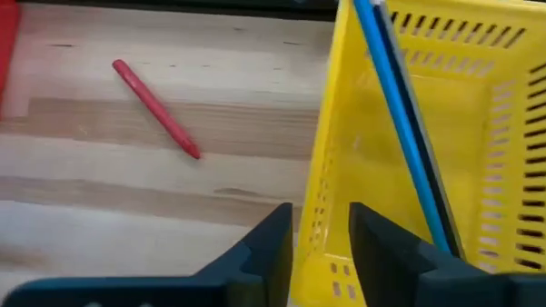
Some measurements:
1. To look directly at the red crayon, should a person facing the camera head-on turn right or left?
Right.
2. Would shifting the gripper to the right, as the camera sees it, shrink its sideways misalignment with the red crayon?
No.
